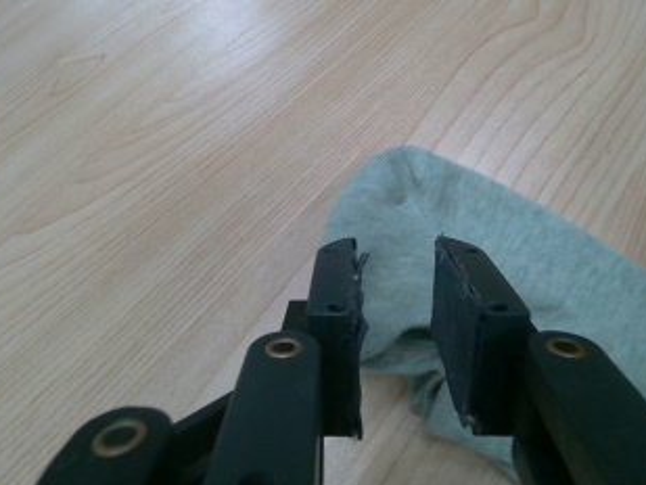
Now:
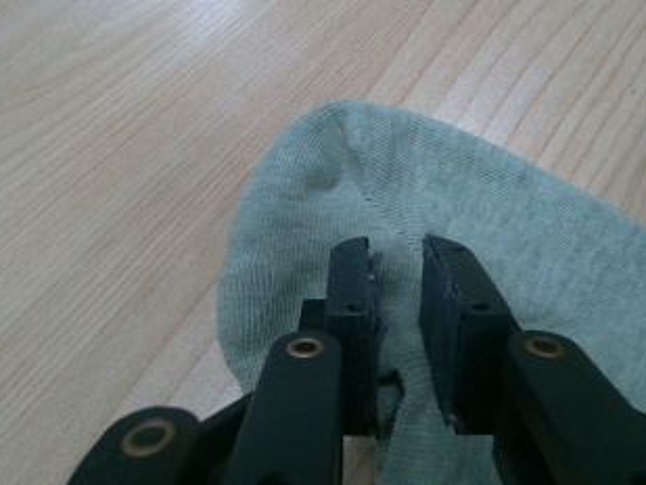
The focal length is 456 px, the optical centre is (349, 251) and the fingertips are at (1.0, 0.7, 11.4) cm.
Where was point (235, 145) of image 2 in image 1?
[299, 182]
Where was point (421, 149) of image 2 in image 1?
[463, 189]
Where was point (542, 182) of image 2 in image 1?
[552, 217]
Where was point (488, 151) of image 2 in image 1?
[511, 194]
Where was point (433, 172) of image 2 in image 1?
[471, 206]
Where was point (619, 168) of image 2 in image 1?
[597, 210]
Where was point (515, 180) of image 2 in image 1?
[531, 215]
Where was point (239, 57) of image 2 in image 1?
[301, 113]
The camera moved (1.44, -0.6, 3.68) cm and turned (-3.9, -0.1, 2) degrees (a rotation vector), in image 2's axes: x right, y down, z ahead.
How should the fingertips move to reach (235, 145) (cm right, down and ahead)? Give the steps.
In image 1: (299, 182)
Lens distortion: small
With the camera's turn undone = (299, 182) rotated by (3.9, 0.1, -2) degrees = (296, 152)
Parallax in x = 296 − 235 = 61 px
Pixels from centre = 296 − 349 = -53 px
Depth = (focal length × move right − pixels from centre × move ahead) ÷ parallax = (456 × 1.44 − (-53) × 3.68) ÷ 61 = (656.64 − (-195.04)) ÷ 61 = 851.68 ÷ 61 = 14.0 cm
Right of the camera = (x − centre x) × depth ÷ focal length = (235 − 349) × 14.0 ÷ 456 = -3.5 cm
Down from the camera = (y − centre y) × depth ÷ focal length = (145 − 251) × 14.0 ÷ 456 = -3.3 cm
From the fingertips = (right, down, depth) − fingertips = (-3.5, -3.3, 14.0) − (1.0, 0.7, 11.4) = (-4.5, -4.0, 2.6) cm
Is that point where the fingertips would close? no
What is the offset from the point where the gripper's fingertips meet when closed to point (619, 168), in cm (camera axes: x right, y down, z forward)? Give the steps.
In image 1: (597, 210)
Lens distortion: small
With the camera's turn undone = (597, 210) rotated by (3.9, 0.1, -2) degrees = (598, 170)
Parallax in x = 598 − 619 = -21 px
Pixels from centre = 598 − 349 = 249 px
Depth = (focal length × move right − pixels from centre × move ahead) ÷ parallax = (456 × 1.44 − 249 × 3.68) ÷ (-21) = (656.64 − 916.32) ÷ (-21) = -259.68 ÷ (-21) = 12.4 cm
Right of the camera = (x − centre x) × depth ÷ focal length = (619 − 349) × 12.4 ÷ 456 = 7.3 cm
Down from the camera = (y − centre y) × depth ÷ focal length = (168 − 251) × 12.4 ÷ 456 = -2.3 cm
From the fingertips = (right, down, depth) − fingertips = (7.3, -2.3, 12.4) − (1.0, 0.7, 11.4) = (6.3, -3.0, 1.0) cm
Is that point where the fingertips would close? no
